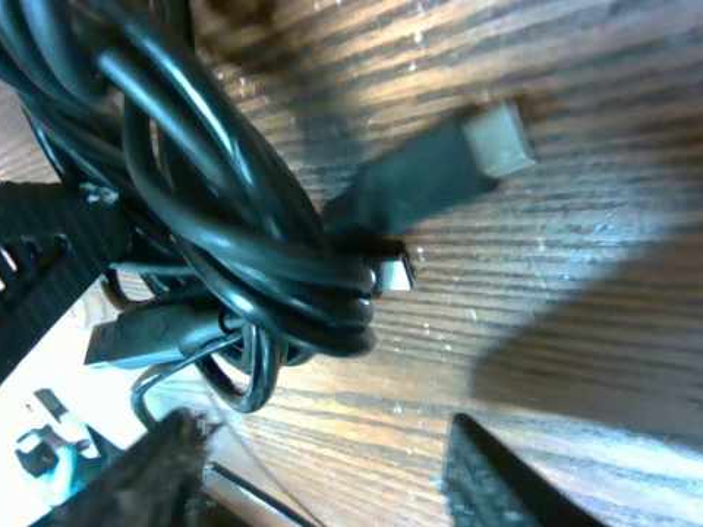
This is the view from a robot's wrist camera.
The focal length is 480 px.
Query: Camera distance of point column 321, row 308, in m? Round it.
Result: 0.08 m or so.
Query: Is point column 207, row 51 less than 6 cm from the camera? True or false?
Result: False.
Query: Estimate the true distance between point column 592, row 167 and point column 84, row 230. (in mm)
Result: That's roughly 110 mm.
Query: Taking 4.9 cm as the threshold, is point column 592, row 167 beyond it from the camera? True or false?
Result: True.
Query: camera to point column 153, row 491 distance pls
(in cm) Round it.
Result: Roughly 6 cm.
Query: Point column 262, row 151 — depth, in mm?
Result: That's 71 mm.
